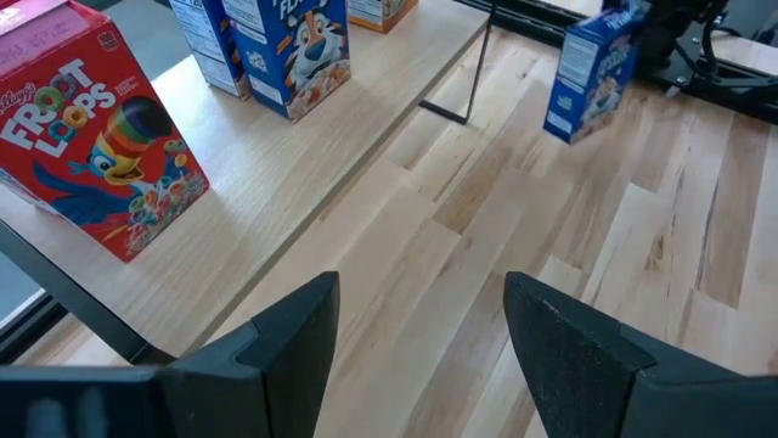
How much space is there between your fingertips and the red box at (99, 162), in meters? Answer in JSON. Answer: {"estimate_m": 0.185}
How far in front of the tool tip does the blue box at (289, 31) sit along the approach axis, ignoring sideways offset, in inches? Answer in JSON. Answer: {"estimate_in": 7.2}
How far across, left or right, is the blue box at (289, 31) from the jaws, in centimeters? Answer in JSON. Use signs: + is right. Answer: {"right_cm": -7.6}
